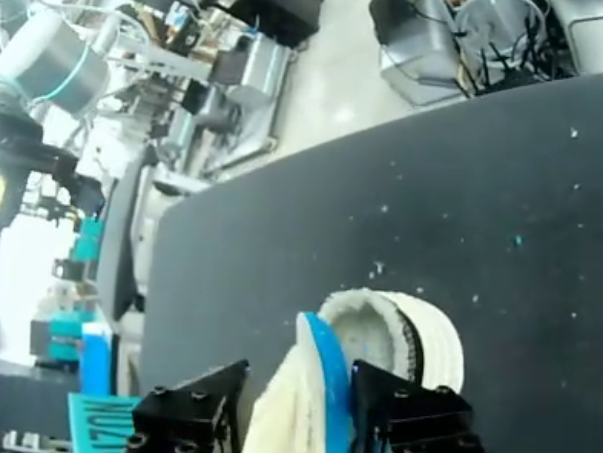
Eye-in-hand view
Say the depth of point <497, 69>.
about 72.8 cm
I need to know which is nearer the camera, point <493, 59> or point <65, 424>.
point <493, 59>
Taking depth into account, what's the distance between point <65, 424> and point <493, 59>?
about 236.6 cm
